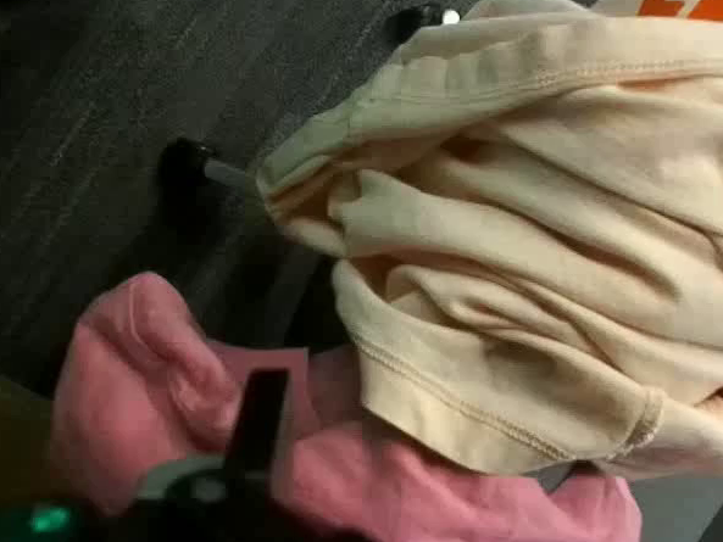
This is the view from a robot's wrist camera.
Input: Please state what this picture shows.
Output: The picture shows a crumpled cream-coloured garment and a pink cloth above a dark grey floor, with part of a black gripper at the lower left.
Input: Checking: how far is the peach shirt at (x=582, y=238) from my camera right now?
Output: 268 mm
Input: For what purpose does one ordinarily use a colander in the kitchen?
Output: A colander is ordinarily used to drain water from food such as pasta or washed vegetables.
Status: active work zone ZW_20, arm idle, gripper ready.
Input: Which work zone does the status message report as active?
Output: The active work zone is ZW_20.
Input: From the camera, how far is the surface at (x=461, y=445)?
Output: 273 mm
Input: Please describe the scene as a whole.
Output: A rumpled cream garment with visible stitched seams fills much of the right side, and a pink fabric item lies along the bottom. Behind them is a dark, textured floor with black objects that resemble the feet or casters of furniture. A dark gripper part and a small green light appear in the lower left corner.
